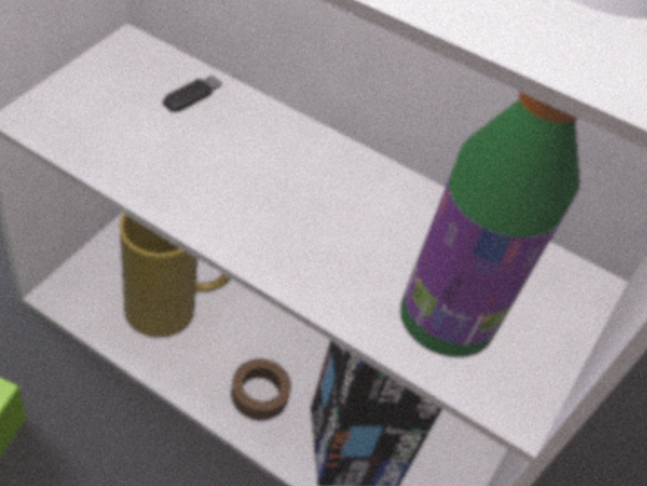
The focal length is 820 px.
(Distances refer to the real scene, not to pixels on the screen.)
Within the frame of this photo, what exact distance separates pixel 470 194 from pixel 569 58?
0.092m

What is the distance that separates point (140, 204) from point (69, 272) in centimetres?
24.7

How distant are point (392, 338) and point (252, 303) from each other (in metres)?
0.281

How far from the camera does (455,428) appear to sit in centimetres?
70.2

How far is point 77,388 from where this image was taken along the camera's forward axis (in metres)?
0.673

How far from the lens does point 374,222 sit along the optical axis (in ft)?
1.806

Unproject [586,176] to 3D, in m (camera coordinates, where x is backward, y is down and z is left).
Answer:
(-0.518, -0.040, -0.157)

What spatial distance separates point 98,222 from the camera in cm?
76.6

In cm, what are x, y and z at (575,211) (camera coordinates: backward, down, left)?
(-53.8, -1.9, -15.7)

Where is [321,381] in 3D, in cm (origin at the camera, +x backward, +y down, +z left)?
(-64.1, 10.8, 0.2)

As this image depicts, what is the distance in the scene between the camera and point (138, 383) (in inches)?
27.01

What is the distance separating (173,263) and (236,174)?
116mm

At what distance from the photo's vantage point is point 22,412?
63.4cm

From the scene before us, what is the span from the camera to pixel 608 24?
1.145ft

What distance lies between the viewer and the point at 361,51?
54.9cm

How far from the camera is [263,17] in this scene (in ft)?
1.883
